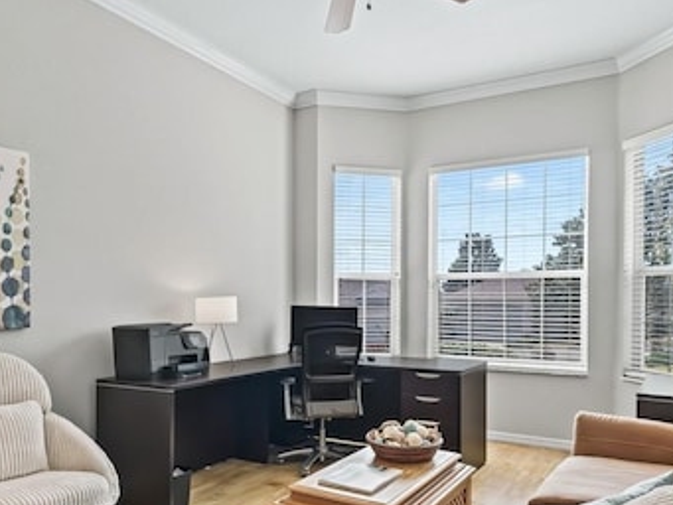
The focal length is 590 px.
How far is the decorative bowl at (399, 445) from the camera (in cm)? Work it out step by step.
Edge pixels: (365, 442), (443, 442)
Physical size: about 32.9 cm
Size in the image = 443 - 365 = 78 px
Depth = focal length * physical size / size in the image = 590 * 32.9 / 78 = 248.9 cm
